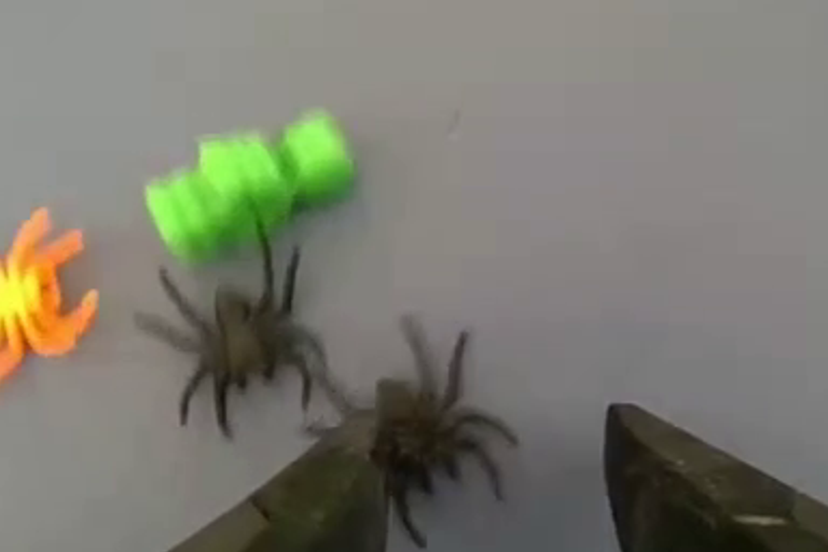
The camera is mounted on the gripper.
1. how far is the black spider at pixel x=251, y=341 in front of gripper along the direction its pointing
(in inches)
0.8 in.
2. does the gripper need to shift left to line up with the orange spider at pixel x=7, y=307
Yes.
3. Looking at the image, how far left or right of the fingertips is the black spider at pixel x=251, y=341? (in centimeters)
Left: 4.2 cm.
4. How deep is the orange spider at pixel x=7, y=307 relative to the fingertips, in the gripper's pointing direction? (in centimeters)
2.3 cm.
